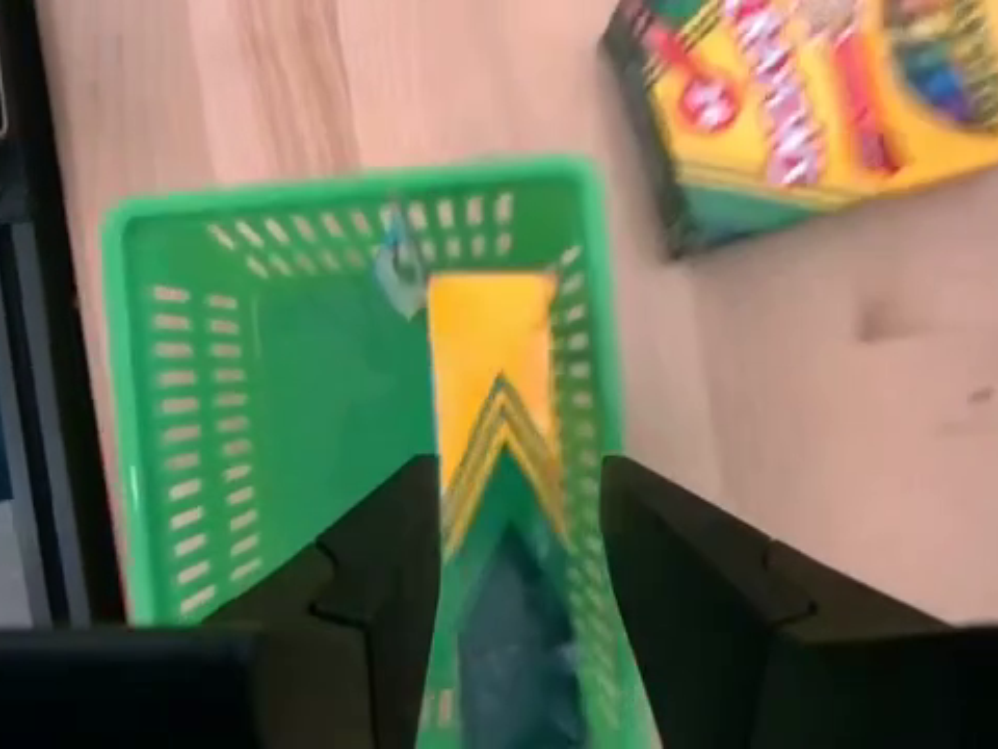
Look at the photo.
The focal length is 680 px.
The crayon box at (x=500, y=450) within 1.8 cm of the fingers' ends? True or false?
True
